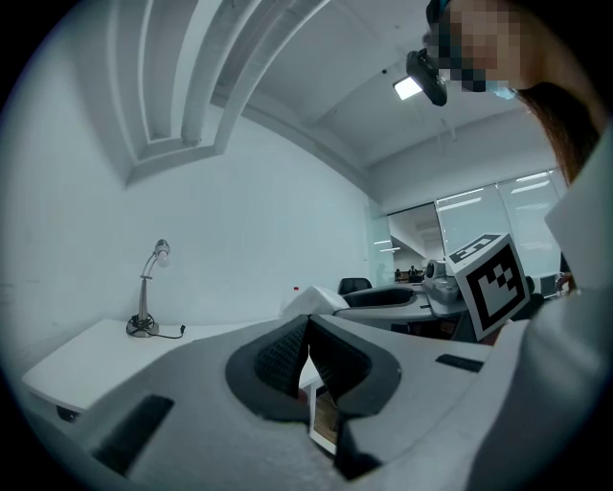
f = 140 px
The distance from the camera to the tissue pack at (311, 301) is 0.17 m.
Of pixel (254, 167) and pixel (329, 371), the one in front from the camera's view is pixel (329, 371).
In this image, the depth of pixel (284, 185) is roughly 1.16 m.
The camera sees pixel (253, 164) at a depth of 1.00 m.
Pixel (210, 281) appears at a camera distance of 0.72 m.
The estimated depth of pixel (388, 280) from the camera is 2.19 m.
